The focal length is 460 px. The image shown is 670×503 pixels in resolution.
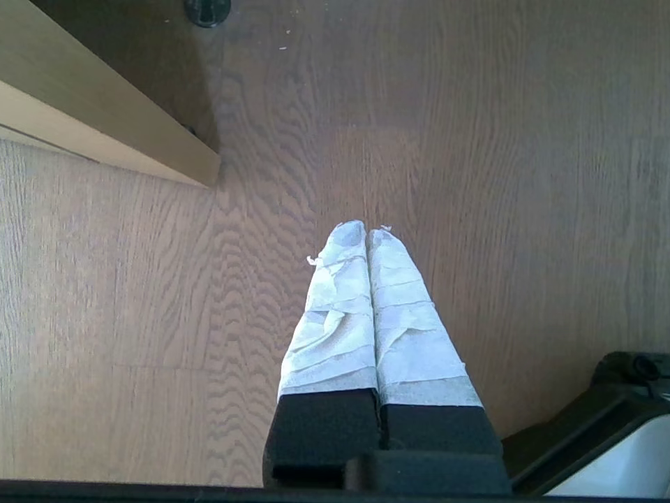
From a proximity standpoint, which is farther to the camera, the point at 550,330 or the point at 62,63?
the point at 550,330

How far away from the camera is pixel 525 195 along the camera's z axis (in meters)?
0.600

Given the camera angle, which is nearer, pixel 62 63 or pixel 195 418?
pixel 62 63

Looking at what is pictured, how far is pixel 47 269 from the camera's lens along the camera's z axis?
0.584 m

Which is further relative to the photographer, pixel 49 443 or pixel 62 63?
pixel 49 443

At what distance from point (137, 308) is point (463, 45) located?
55.1 centimetres

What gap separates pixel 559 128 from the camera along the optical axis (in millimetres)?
602

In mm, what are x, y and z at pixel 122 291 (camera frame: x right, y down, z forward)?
(-280, 53, 585)

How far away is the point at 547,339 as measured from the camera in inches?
23.49

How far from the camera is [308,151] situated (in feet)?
1.963

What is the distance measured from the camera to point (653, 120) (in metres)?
0.603

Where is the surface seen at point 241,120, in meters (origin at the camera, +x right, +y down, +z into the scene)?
(-0.123, -0.172, 0.598)

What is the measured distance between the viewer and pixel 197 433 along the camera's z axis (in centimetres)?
58.8

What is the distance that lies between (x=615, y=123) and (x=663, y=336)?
28.3 cm

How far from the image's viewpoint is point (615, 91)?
1.979 ft

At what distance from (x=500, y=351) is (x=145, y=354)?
464 millimetres

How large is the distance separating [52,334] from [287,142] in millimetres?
402
